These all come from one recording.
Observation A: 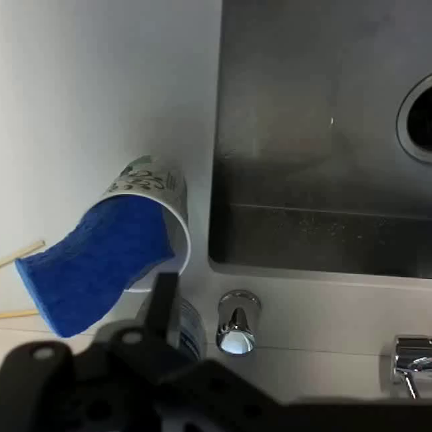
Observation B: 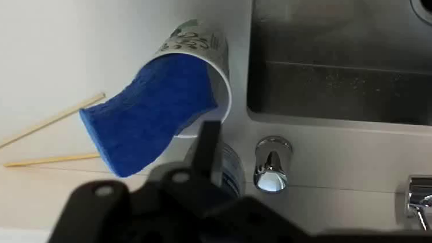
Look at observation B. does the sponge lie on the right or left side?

Left

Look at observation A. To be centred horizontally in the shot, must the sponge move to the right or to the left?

Right

